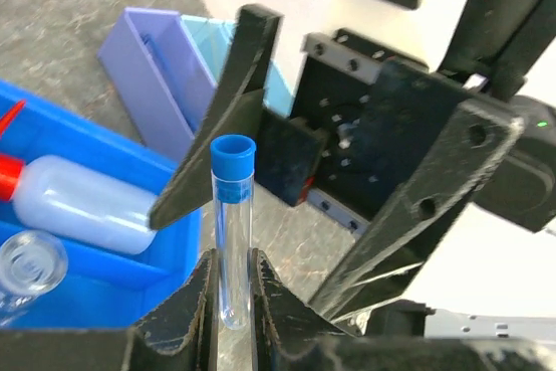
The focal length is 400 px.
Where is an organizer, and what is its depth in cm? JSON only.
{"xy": [149, 70], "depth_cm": 39.8}
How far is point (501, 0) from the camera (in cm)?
18.0
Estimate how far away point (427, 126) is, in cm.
16.7
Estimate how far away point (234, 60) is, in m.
0.198
